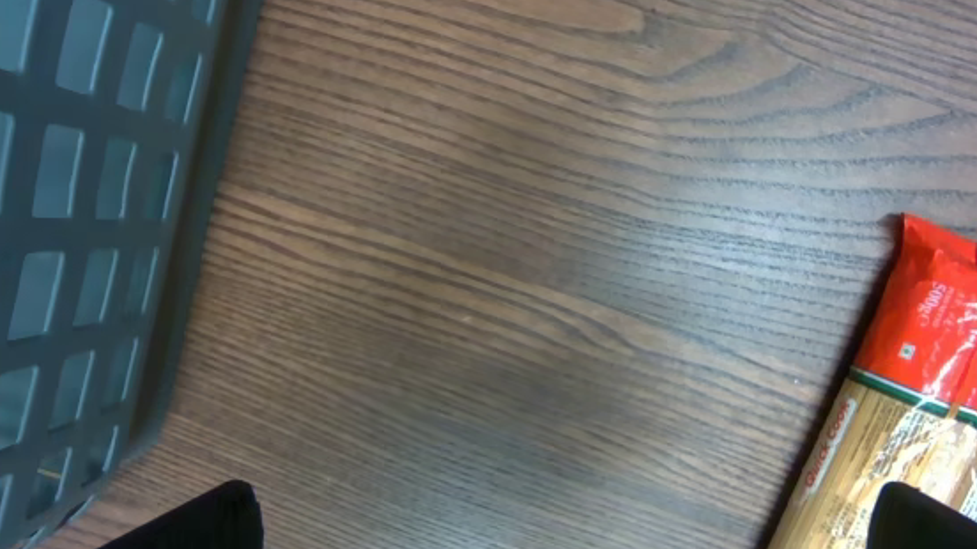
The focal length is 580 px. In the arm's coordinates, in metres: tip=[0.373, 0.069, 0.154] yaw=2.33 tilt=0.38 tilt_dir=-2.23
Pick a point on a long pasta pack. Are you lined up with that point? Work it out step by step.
Long pasta pack: at (972, 374)
Where the gripper would land: (577, 359)
Offset right in the image: about 0.152 m
Offset up in the image: about 0.002 m
Image right, in the arm's axes = (cos(yaw), sin(yaw)) = (cos(2.33), sin(2.33)) = (-0.688, 0.725)
Image up, in the arm's axes = (-sin(yaw), cos(yaw)) = (-0.725, -0.688)
Move = offset right * image right + offset up * image up = 0.152 * (-0.688, 0.725) + 0.002 * (-0.725, -0.688) = (-0.106, 0.109) m
New position = tip + move = (0.373, 0.069) + (-0.106, 0.109) = (0.267, 0.178) m
Length of the move = sqrt((-0.106)^2 + 0.109^2) = 0.152 m
Lined up (within 0.02 m)? 0.152 >= 0.02, so no
